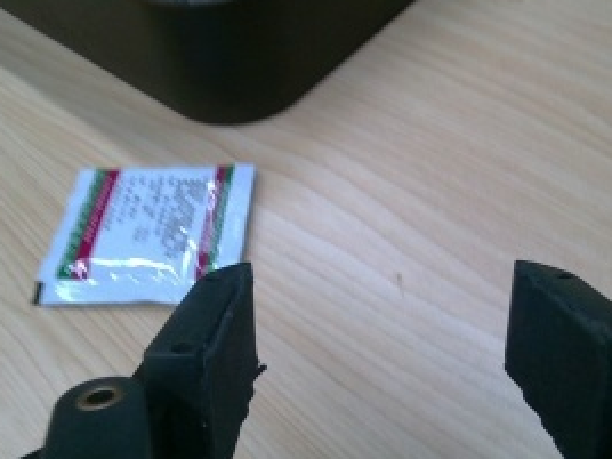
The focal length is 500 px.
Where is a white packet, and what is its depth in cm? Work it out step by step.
Pixel: (154, 222)
Edge pixels: (56, 237), (246, 233)
Span in pixels = √((246 − 56)² + (237 − 233)²) = 190 px
Actual span ≈ 8.2 cm
Distance = focal length × actual span ÷ span in pixels = 500 × 8.2 ÷ 190 = 21.6 cm
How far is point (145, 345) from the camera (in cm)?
18.7
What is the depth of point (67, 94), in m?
0.263
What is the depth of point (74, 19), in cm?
24.9
